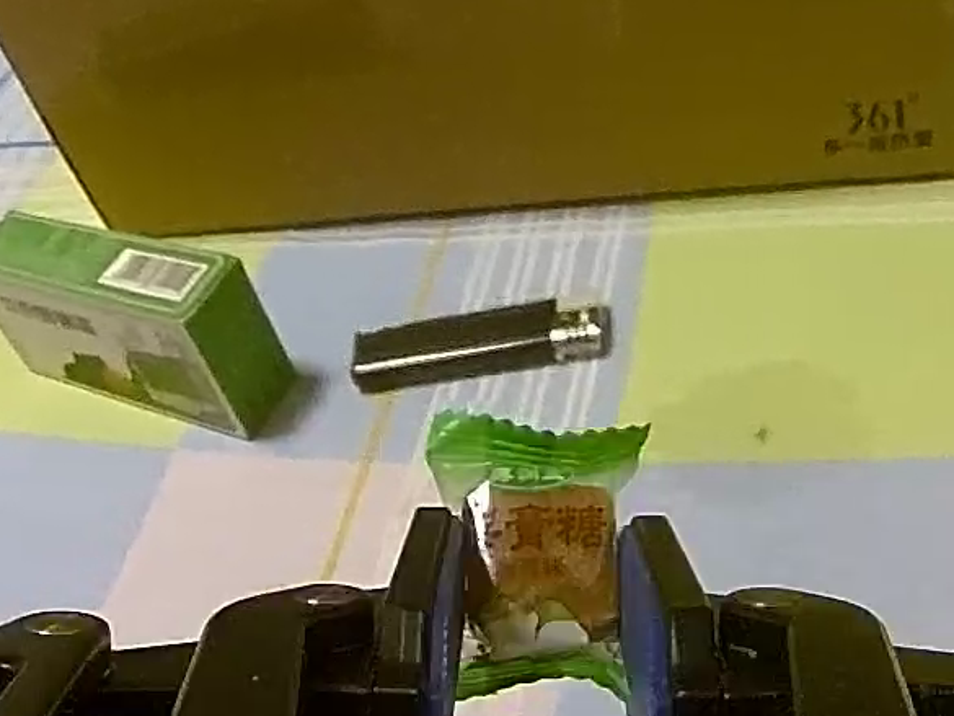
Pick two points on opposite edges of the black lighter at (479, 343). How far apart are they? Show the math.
Real size ≈ 8.5 cm
Endpoints: (350, 363), (612, 323)
Apparent size = sqrt((612 - 350)^2 + (363 - 323)^2) = 265 px
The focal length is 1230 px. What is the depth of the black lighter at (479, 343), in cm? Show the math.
Distance = focal length * real size / apparent size = 1230 * 8.5 / 265 = 39.5 cm
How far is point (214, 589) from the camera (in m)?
0.343
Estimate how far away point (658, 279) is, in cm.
39.9
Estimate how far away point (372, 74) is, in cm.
40.0
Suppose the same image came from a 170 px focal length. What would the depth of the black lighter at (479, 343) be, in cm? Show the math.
Distance = focal length * real size / apparent size = 170 * 8.5 / 265 = 5.5 cm
